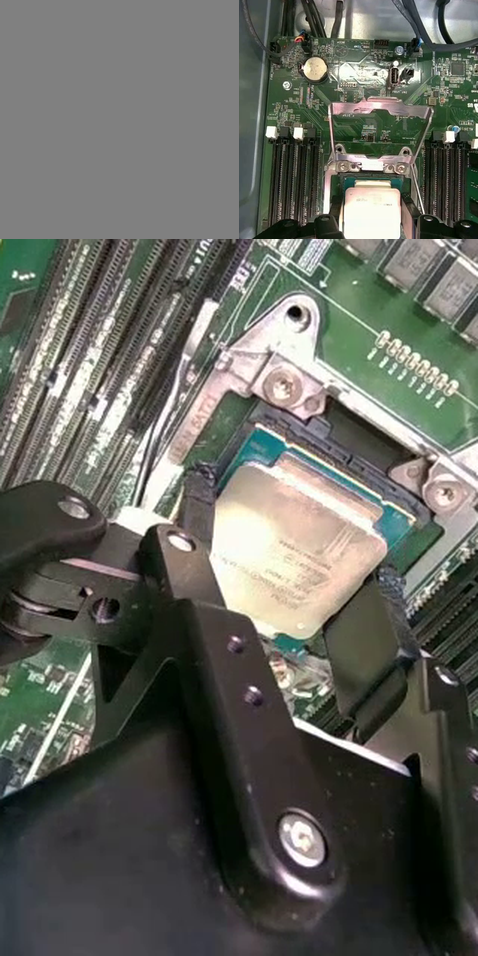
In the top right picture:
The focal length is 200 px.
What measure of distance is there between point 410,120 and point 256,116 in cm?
12.5

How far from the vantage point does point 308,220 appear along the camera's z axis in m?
0.157

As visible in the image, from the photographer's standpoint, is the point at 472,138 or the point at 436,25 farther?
the point at 436,25

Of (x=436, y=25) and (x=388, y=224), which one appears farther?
(x=436, y=25)

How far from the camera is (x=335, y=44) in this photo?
17.2 centimetres

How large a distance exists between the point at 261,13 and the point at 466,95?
0.181 meters

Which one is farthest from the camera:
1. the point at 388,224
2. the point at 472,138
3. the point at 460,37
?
the point at 460,37

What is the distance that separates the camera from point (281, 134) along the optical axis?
14.7 centimetres

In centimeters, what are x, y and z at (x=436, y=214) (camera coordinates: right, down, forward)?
(6.3, 7.7, 15.7)

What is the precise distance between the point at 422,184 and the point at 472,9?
0.570 ft

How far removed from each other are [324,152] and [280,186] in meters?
0.044

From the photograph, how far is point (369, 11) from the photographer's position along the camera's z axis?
0.190 m

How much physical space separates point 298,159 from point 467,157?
0.136m

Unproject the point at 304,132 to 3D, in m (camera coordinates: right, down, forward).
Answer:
(-0.041, 0.010, 0.152)

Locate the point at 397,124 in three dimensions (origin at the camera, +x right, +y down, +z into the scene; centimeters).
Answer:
(3.2, 0.4, 16.6)

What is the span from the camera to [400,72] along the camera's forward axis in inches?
6.72

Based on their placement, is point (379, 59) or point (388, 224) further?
point (379, 59)

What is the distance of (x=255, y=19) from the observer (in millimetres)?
146

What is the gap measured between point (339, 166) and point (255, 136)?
0.070 m

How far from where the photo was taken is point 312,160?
0.524ft

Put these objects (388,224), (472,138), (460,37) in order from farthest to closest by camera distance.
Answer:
1. (460,37)
2. (472,138)
3. (388,224)

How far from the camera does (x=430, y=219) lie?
0.348 feet

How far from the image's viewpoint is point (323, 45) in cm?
17.2
